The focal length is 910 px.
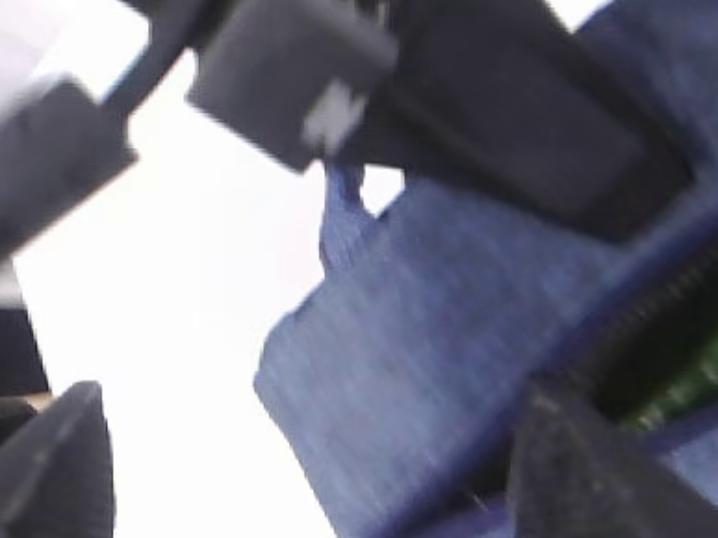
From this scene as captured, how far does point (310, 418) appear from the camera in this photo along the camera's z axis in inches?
9.63

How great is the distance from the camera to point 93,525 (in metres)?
0.107

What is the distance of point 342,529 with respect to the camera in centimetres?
24.1

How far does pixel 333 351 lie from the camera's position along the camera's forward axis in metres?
0.238

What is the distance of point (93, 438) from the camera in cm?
10.5

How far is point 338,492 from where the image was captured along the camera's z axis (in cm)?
24.1

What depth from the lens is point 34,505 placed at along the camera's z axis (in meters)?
0.087

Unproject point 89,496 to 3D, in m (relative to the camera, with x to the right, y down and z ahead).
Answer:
(-0.031, 0.026, 0.105)

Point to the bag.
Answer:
(533,303)

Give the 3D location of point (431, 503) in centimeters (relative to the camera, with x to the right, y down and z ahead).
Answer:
(1.8, 5.8, 23.0)

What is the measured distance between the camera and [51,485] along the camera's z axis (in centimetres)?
9.2
